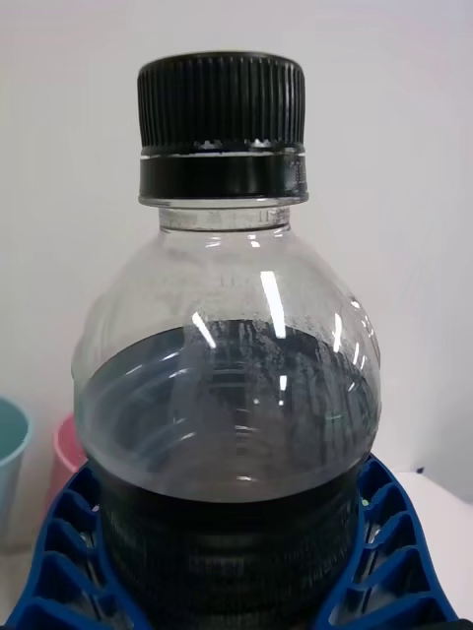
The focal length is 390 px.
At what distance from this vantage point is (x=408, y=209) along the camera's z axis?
25.04 inches

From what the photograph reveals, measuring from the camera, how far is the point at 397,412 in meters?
0.823

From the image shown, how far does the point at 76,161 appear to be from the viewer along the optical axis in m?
0.388

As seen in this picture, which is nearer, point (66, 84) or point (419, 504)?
point (66, 84)

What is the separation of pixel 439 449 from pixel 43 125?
1065 mm

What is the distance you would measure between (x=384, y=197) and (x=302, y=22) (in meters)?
0.270

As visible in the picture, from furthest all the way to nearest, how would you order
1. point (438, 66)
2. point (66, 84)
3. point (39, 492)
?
1. point (438, 66)
2. point (39, 492)
3. point (66, 84)

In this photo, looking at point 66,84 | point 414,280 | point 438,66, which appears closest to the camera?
point 66,84

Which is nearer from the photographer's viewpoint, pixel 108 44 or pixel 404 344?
pixel 108 44

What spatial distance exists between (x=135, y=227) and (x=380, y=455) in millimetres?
724

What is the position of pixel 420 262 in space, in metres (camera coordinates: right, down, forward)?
(0.334, -0.099, 0.695)

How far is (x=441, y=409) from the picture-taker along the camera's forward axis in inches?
35.83

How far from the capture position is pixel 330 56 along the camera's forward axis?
0.477 m

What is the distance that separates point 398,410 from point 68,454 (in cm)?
69.2

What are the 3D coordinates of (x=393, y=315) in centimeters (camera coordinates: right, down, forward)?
(29.1, -0.3, 70.9)

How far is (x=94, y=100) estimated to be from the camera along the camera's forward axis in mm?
381

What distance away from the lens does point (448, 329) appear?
81.1 centimetres

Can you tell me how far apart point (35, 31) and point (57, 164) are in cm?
11.2

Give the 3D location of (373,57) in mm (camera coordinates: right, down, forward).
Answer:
(183, -342, 504)

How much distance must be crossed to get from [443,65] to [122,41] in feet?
1.523

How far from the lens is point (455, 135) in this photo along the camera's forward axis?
624 millimetres

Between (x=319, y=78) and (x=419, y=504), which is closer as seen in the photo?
(x=319, y=78)

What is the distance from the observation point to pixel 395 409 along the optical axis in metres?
0.813
